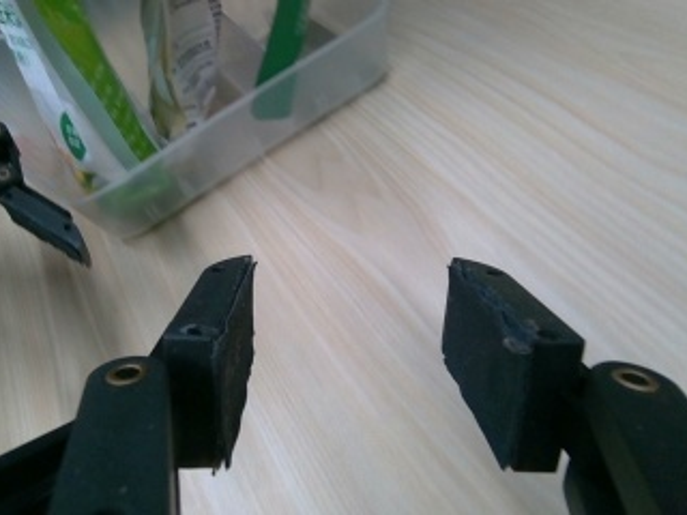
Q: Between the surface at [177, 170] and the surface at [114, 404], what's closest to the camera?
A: The surface at [114, 404].
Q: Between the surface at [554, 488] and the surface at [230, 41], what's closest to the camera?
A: The surface at [554, 488].
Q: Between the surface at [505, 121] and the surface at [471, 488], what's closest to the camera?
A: The surface at [471, 488].
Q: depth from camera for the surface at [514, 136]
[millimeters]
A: 266 millimeters.
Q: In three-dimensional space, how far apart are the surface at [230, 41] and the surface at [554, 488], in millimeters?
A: 360 millimeters.
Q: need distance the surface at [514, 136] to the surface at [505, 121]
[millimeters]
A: 13 millimeters.
